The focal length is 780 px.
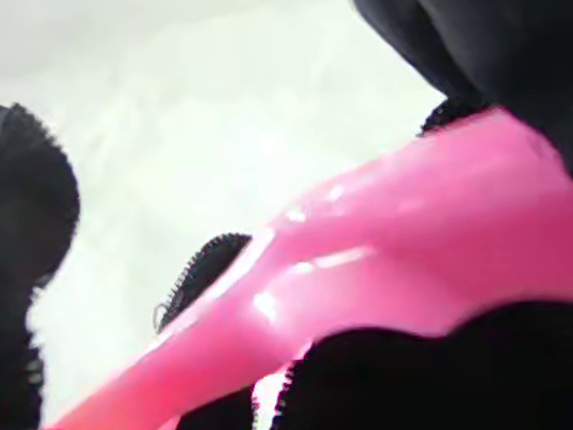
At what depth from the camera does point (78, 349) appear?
0.778 m

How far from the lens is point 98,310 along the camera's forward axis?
77.0 cm

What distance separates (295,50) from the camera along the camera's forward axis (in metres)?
0.727

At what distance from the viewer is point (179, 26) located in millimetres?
810

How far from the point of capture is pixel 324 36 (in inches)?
28.16

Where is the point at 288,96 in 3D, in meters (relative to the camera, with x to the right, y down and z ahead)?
(0.002, -0.110, 0.716)

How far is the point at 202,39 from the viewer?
790mm

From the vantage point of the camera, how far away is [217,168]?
0.734 metres

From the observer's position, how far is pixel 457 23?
6.3 centimetres

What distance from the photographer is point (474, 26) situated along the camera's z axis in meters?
0.062
